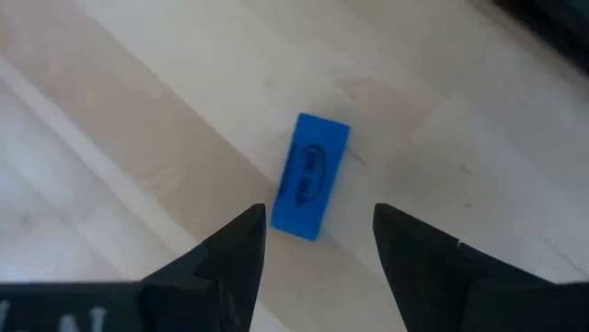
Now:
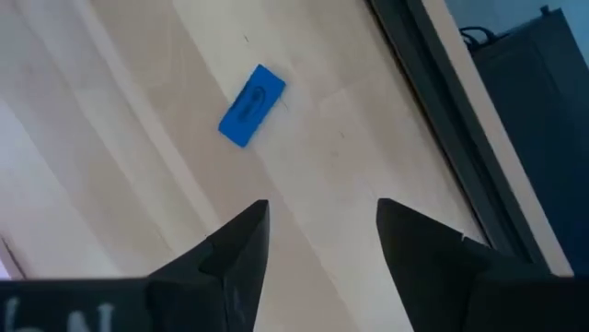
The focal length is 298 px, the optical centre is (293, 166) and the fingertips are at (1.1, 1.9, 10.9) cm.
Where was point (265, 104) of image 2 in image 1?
[328, 168]
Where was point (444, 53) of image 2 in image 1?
out of view
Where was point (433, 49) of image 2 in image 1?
out of view
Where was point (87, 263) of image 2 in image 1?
out of view
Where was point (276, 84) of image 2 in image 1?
[336, 132]
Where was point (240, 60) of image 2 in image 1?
[270, 117]
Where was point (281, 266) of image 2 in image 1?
out of view
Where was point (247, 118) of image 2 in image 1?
[308, 198]
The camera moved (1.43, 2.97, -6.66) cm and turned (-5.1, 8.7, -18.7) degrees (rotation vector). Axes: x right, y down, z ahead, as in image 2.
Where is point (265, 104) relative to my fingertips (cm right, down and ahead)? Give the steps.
Match in image 1: (328, 168)
Lens distortion: small
With the camera's turn undone = (328, 168) rotated by (5.1, -8.7, 18.7) degrees = (285, 146)
Disparity in y = 146 − 104 = 42 px
Pixels from centre = 146 − 166 = -20 px
Depth = (focal length × move down − pixels from centre × move ahead) / disparity = (298 × 2.97 − (-20) × (-6.66)) / 42 = (885.06 − 133.2) / 42 = 751.86 / 42 = 17.9 cm
Right of the camera = (x − centre x) × depth / focal length = (265 − 293) × 17.9 / 298 = -1.7 cm
Down from the camera = (y − centre y) × depth / focal length = (104 − 166) × 17.9 / 298 = -3.7 cm
From the fingertips = (right, down, depth) − fingertips = (-1.7, -3.7, 17.9) − (1.1, 1.9, 10.9) = (-2.8, -5.6, 7.0) cm
Between the fingers? no
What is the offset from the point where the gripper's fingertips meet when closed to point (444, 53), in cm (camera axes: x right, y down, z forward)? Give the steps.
Match in image 1: out of view, so can't triangulate
Depth ≈ 15.4 cm
Right of the camera = (x − centre x) × depth / focal length = (444 − 293) × 15.4 / 298 = 7.8 cm
Down from the camera = (y − centre y) × depth / focal length = (53 − 166) × 15.4 / 298 = -5.8 cm
From the fingertips = (right, down, depth) − fingertips = (7.8, -5.8, 15.4) − (1.1, 1.9, 10.9) = (6.7, -7.7, 4.5) cm
Between the fingers? no
